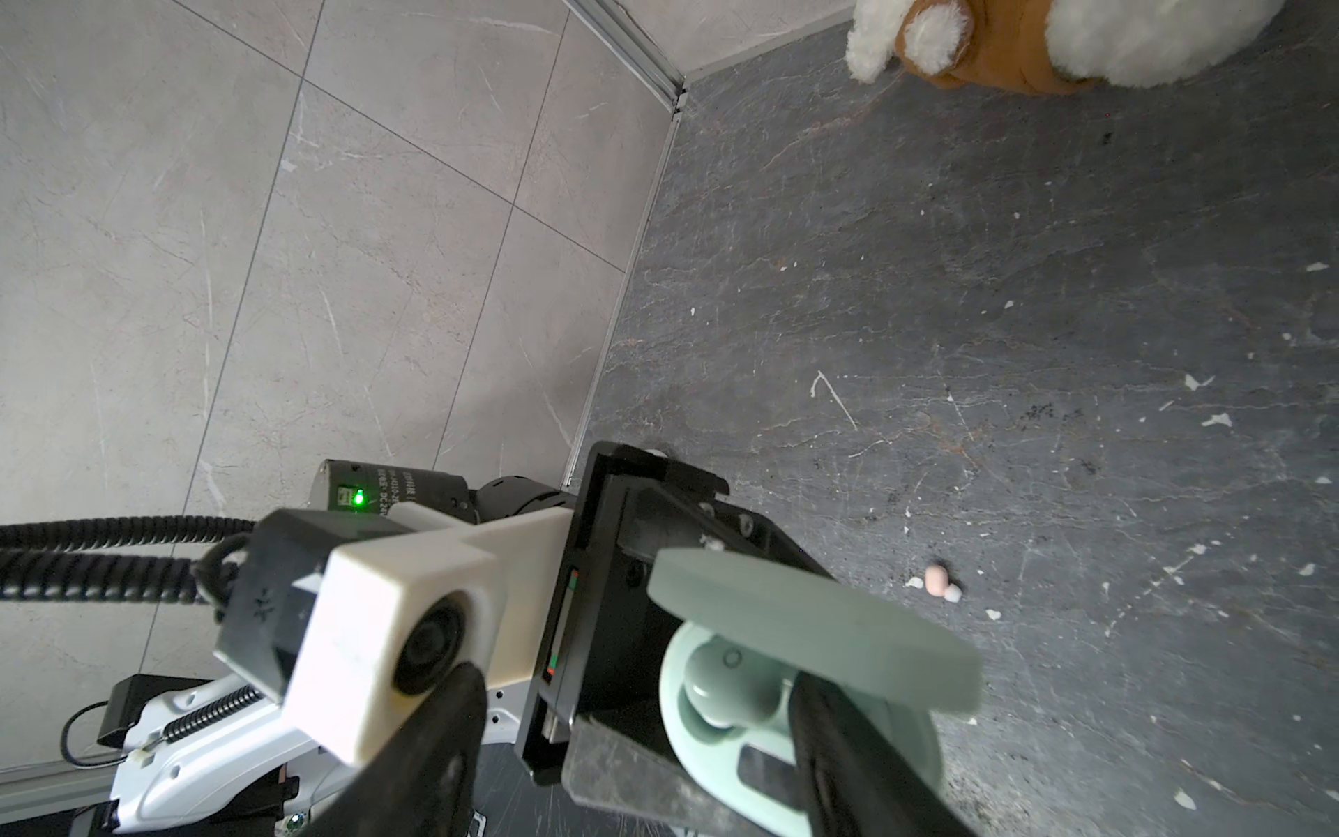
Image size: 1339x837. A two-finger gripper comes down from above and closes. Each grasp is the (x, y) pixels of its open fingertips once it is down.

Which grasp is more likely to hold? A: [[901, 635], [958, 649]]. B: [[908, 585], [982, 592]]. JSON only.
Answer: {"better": "B", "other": "misses"}

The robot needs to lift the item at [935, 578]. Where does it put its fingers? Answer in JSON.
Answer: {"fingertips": [[929, 537], [955, 631]]}

